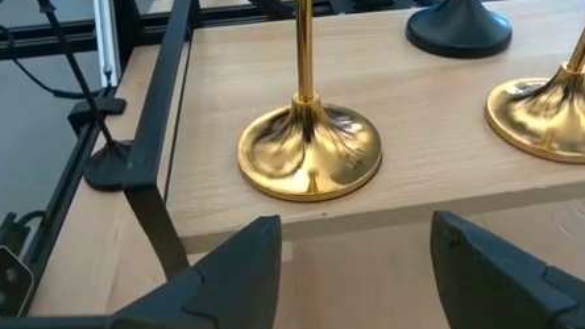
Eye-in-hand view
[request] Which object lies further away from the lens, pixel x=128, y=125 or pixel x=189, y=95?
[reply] That would be pixel x=128, y=125.
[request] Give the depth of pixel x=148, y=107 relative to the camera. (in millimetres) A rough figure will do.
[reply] Around 183 millimeters.
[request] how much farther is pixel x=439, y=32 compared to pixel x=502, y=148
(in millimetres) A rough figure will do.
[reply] Roughly 71 millimeters.
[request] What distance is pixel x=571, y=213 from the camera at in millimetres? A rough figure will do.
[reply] I'd estimate 346 millimeters.
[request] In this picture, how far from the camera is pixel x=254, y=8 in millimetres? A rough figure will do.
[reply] It's 652 millimeters away.
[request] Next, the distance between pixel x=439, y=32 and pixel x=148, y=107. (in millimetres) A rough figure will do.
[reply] Just about 188 millimeters.
